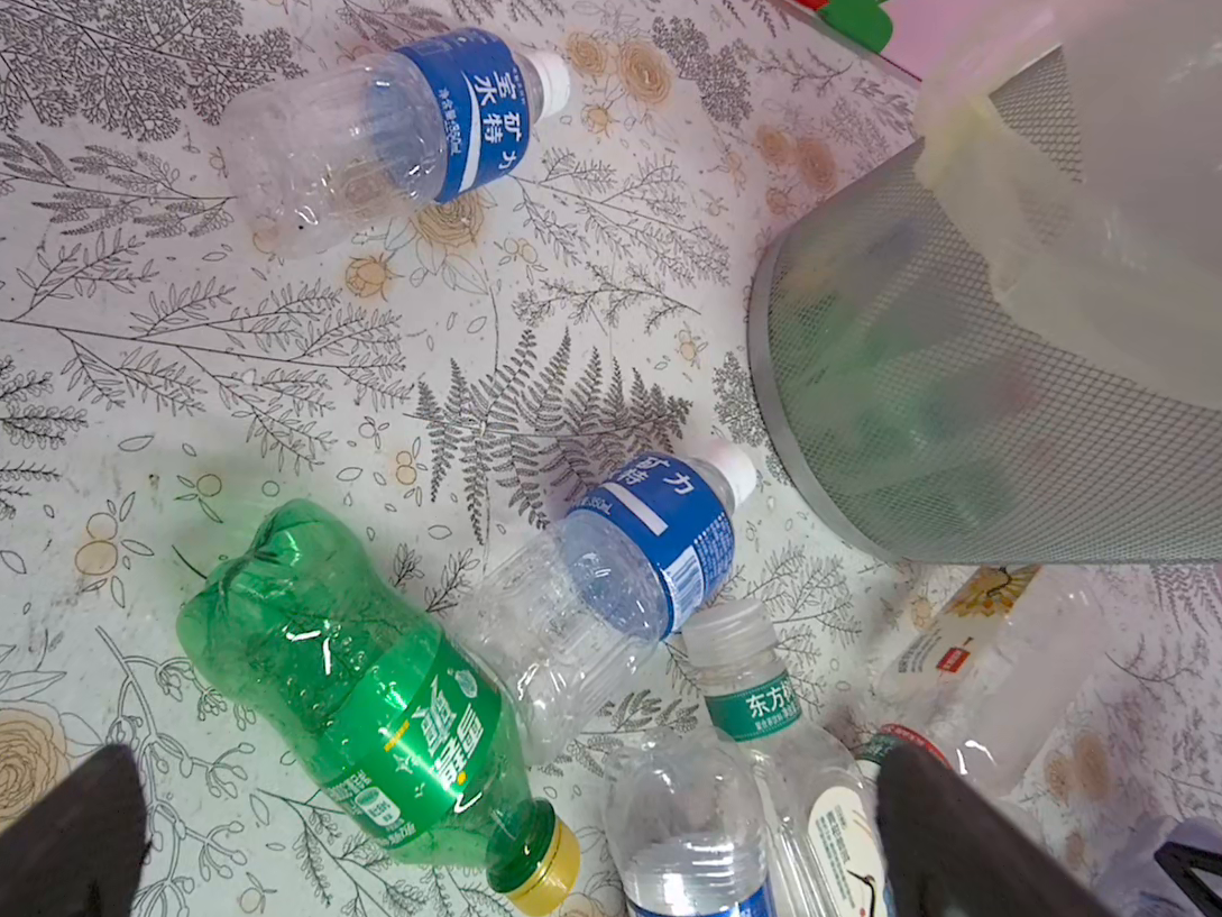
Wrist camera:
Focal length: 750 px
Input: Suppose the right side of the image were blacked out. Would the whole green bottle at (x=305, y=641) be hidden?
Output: No
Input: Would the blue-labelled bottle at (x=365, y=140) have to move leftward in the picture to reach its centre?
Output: No
